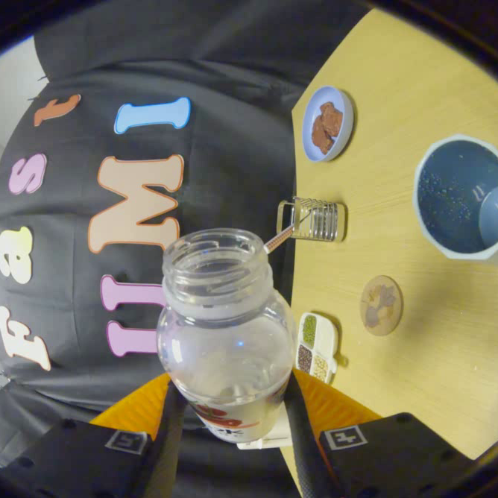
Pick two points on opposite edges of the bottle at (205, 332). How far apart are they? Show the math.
Real span: about 5.9 cm
Endpoints: (157, 328), (295, 341)
Span in the image = sqrt((295 - 157)^2 + (341 - 328)^2) = 139 px
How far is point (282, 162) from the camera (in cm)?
71.1
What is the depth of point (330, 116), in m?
0.357
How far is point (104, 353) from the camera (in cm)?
71.2
